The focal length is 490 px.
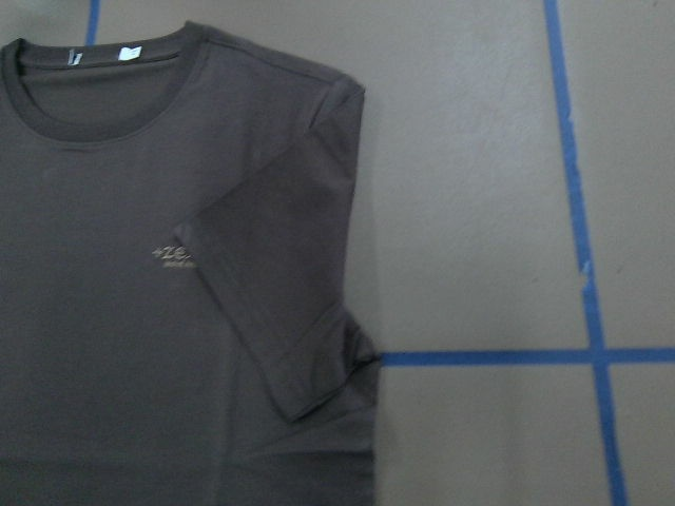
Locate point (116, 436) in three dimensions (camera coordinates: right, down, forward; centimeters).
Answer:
(-16.2, 13.5, 35.4)

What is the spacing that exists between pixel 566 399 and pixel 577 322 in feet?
0.166

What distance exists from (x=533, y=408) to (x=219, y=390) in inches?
8.44

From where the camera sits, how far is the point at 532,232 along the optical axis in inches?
13.51

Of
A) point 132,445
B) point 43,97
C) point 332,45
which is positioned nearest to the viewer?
point 132,445

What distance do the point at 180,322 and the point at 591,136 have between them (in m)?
0.332

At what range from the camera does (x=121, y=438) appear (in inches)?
13.91

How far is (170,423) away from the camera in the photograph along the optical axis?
35.1 cm

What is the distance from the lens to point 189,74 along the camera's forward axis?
421 millimetres

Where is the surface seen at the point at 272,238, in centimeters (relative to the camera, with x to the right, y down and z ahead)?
(-5.1, -1.0, 37.3)

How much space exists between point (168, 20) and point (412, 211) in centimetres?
28.6

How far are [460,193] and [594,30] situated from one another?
6.55 inches

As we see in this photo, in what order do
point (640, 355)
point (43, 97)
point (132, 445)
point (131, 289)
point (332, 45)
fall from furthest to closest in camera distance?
point (43, 97) → point (332, 45) → point (131, 289) → point (132, 445) → point (640, 355)

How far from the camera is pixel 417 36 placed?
396 mm

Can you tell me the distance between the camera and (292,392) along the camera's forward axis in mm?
342

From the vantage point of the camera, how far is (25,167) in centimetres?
42.3

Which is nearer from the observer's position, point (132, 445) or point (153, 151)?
point (132, 445)

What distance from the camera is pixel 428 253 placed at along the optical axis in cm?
35.1

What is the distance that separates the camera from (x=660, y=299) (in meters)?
0.319

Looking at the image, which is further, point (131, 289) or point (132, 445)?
point (131, 289)

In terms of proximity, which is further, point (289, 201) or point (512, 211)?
point (289, 201)

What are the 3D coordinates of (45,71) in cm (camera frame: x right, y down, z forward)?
(-26.8, -16.5, 44.5)

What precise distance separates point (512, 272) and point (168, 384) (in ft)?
0.852
